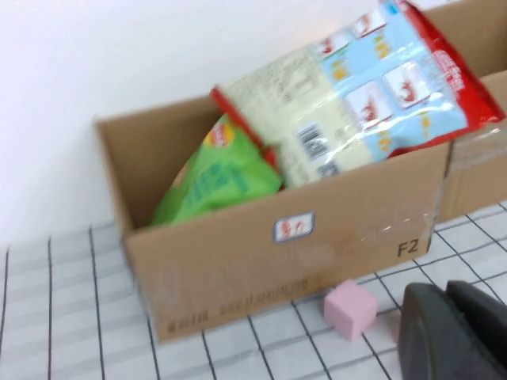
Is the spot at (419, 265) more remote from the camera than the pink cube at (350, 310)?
yes
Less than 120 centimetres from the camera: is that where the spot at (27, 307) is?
yes
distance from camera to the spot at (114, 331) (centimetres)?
approximately 49.0 centimetres
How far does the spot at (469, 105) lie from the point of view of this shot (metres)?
approximately 0.421 metres
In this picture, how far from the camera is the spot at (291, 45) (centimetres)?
approximately 56.0 centimetres
